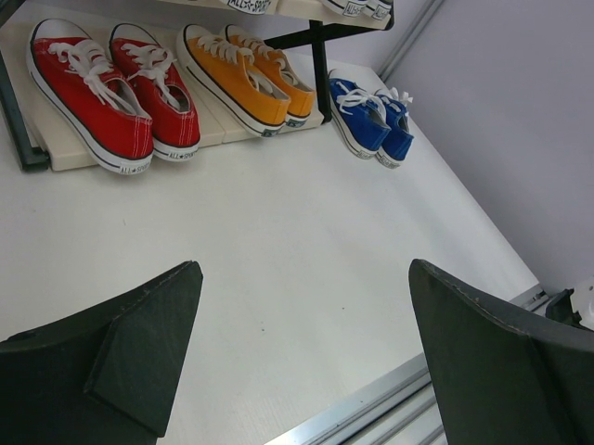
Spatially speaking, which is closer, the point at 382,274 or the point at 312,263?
the point at 312,263

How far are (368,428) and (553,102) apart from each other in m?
0.748

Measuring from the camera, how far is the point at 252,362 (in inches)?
15.24

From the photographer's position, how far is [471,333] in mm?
93

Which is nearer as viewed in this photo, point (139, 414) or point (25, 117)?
point (139, 414)

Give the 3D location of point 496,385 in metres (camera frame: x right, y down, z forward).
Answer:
(0.044, 0.037, 0.081)

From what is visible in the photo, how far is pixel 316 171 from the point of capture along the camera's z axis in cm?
62.8

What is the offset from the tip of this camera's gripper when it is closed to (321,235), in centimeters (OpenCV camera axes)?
(2.9, -0.1, 39.7)

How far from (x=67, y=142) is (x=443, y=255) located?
1.965 feet

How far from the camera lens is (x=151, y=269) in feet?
1.298

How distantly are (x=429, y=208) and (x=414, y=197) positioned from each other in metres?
0.037

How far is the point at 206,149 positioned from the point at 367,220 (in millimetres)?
283

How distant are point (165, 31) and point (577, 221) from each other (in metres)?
0.883

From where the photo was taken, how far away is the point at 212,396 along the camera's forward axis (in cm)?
35.0

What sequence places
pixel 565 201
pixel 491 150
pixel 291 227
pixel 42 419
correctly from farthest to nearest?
pixel 491 150 > pixel 565 201 > pixel 291 227 > pixel 42 419

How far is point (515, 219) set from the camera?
839 millimetres

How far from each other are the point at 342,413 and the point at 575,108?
74.8 cm

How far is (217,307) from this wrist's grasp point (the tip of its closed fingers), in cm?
28.3

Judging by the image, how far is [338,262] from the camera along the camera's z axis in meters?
0.528

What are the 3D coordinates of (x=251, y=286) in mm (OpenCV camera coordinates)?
(-62, 76, 440)

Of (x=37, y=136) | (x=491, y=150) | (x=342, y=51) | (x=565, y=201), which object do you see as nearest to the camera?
(x=37, y=136)

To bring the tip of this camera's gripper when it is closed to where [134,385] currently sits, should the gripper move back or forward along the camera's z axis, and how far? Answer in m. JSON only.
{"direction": "back", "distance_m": 0.057}

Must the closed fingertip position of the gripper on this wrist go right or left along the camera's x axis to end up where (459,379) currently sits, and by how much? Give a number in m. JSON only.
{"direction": "right", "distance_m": 0.043}

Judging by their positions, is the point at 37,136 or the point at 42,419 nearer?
the point at 42,419

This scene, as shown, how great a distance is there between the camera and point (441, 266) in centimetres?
63.6

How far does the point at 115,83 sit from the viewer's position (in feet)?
1.366

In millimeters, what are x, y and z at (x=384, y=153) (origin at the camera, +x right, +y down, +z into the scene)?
(167, -141, 730)
